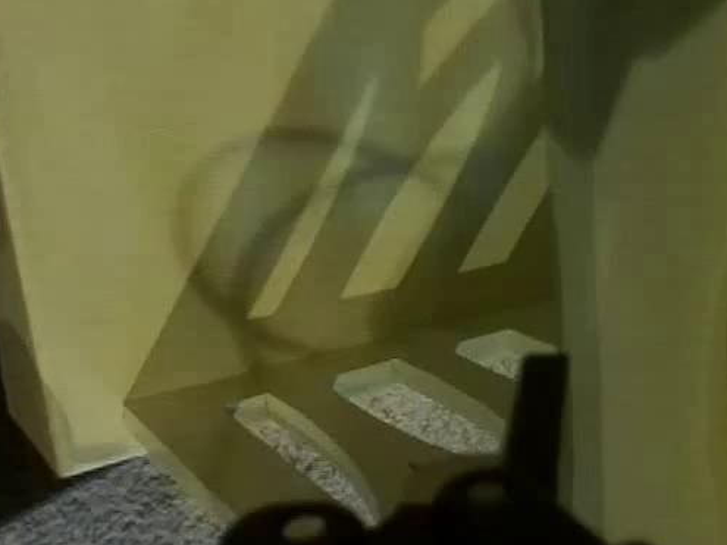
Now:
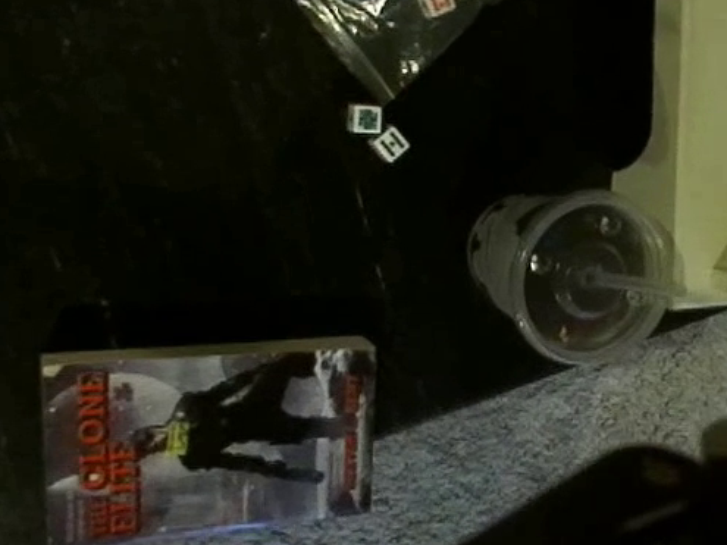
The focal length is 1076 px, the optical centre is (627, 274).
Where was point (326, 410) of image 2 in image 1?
out of view
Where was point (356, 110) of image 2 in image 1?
out of view
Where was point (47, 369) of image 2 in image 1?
out of view
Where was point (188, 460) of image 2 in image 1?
out of view
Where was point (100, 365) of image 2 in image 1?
out of view
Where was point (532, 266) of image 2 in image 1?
out of view
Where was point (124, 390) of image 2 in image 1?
out of view
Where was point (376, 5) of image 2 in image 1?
out of view
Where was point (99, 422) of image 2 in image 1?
out of view
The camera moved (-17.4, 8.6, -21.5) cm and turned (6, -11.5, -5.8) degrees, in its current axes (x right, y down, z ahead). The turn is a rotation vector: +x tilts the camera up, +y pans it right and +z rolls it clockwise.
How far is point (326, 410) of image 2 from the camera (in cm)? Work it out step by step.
Match in image 1: out of view, so can't triangulate
Depth: about 63.9 cm
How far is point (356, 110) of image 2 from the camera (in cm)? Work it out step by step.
Match in image 1: out of view, so can't triangulate
Depth: about 64.3 cm
